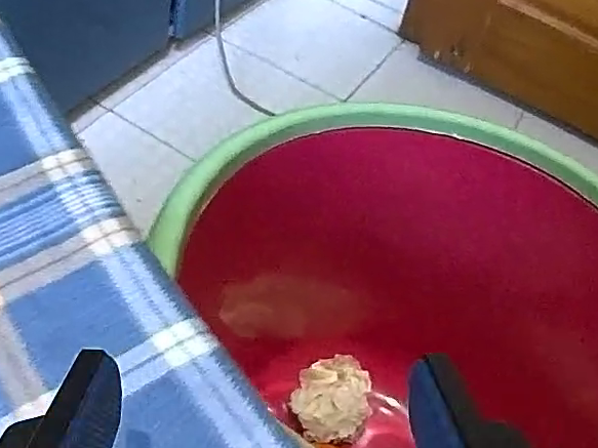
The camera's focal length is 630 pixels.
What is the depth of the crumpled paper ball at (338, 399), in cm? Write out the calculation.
True size ≈ 5.8 cm
Edges: (290, 395), (370, 403)
Apparent size = √((370 − 290)² + (403 − 395)²) = 80 px
Distance from the camera = focal length × true size / apparent size = 630 × 5.8 / 80 = 45.7 cm
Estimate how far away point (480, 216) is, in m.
0.346
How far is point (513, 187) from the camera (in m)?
0.328
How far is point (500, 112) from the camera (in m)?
1.190
